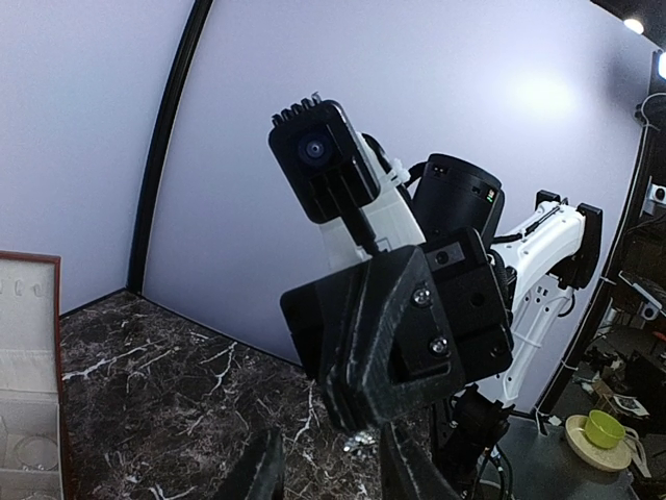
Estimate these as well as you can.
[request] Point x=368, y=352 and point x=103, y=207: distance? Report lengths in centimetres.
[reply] 71.6
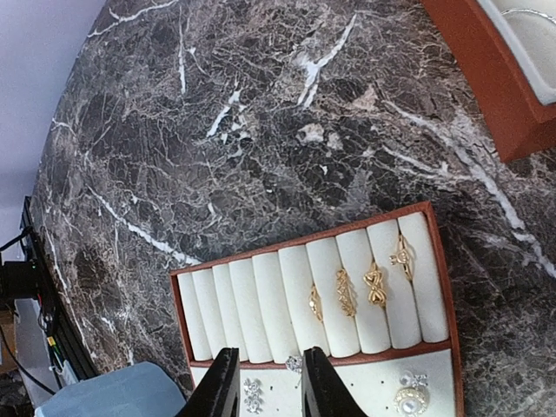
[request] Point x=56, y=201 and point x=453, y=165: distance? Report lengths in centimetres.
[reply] 47.1
